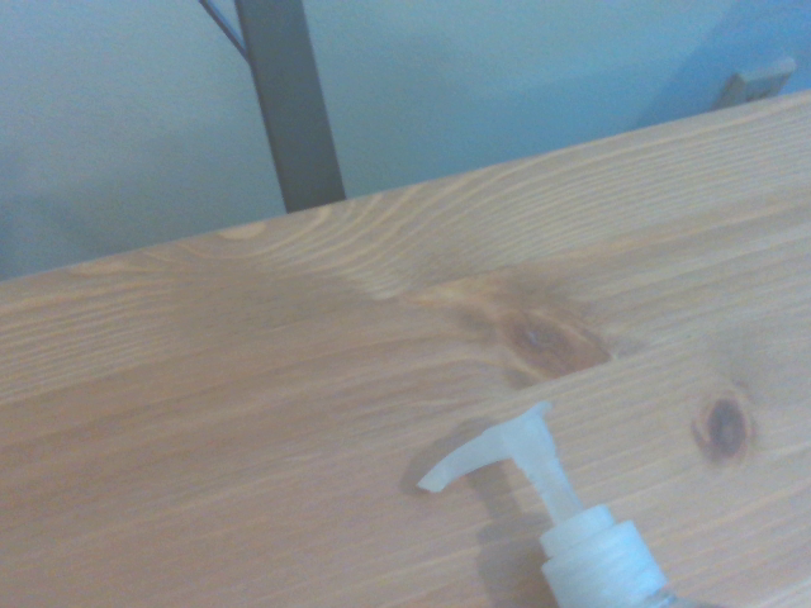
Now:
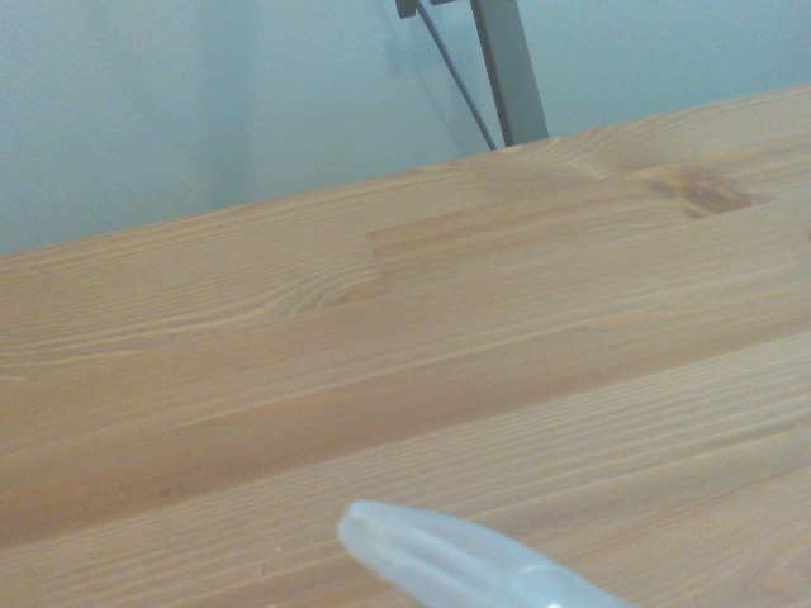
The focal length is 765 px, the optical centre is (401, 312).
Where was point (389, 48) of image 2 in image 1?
out of view
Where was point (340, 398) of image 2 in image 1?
out of view
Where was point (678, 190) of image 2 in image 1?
[501, 327]
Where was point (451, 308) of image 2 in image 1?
[81, 600]
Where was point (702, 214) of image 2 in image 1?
[532, 379]
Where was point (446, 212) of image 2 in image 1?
[110, 369]
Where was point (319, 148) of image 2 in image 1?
[58, 82]
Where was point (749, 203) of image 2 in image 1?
[606, 356]
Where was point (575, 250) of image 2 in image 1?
[321, 456]
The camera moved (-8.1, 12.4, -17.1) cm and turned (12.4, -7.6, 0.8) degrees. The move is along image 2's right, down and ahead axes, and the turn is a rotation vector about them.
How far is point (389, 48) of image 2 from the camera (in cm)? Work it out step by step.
Same point in image 1: out of view, so can't triangulate
Estimated depth: about 68.5 cm
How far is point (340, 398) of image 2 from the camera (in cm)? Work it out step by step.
Same point in image 1: out of view, so can't triangulate
Estimated depth: about 33.4 cm
